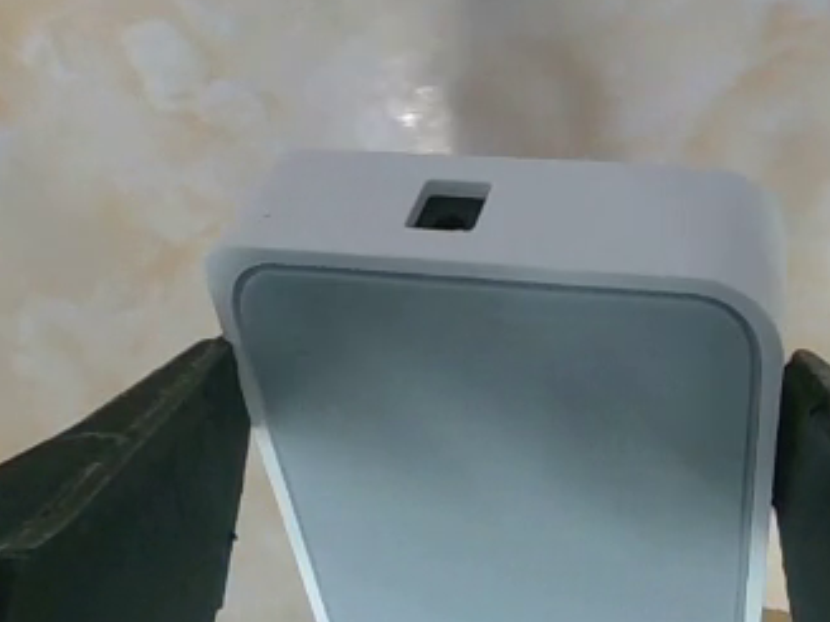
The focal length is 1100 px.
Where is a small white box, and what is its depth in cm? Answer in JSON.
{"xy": [502, 314], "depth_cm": 12.2}
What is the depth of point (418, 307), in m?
0.123
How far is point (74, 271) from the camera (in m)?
0.228
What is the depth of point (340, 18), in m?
0.193
